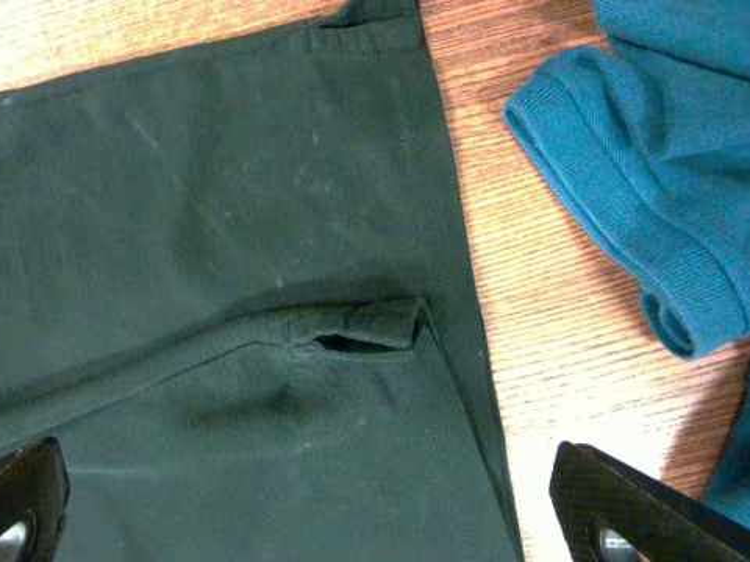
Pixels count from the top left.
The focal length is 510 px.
- if the hand moves 6.6 inches straight ahead, does it still fall short of the bright blue shirt at [669, 156]
Yes or no?
- no
- Can you confirm the jaws are lined up with the bright blue shirt at [669, 156] to within 2 inches? Yes or no?
- no
